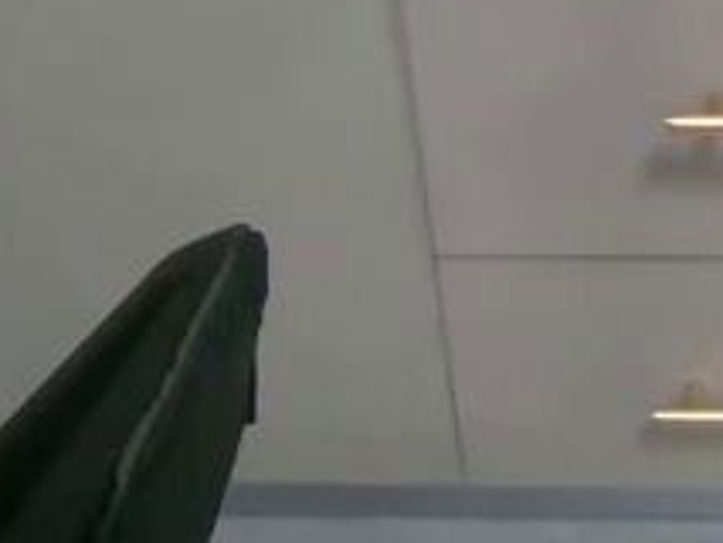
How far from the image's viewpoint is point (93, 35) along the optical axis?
0.589 m

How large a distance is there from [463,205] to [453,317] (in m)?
0.093

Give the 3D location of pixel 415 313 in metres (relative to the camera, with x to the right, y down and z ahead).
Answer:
(0.036, 0.026, 0.696)

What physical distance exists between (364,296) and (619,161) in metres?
0.185

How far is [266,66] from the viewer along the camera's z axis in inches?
22.99

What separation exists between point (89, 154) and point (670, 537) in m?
0.489

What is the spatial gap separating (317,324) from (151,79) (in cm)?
18.8

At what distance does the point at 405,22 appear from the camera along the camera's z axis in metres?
0.551

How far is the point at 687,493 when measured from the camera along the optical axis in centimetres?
83.5

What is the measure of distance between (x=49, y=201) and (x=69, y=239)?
0.095 ft

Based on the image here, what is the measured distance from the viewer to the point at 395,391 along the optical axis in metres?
0.751

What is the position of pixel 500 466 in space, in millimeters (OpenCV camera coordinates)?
(101, 141, 796)

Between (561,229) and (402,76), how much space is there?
5.09 inches

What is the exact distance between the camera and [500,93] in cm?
57.1

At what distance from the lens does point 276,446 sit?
2.666ft

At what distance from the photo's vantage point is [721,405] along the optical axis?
71.2 centimetres

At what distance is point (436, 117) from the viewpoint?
58.9 cm

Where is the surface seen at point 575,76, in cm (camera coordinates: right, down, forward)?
(10.8, -9.9, 55.5)
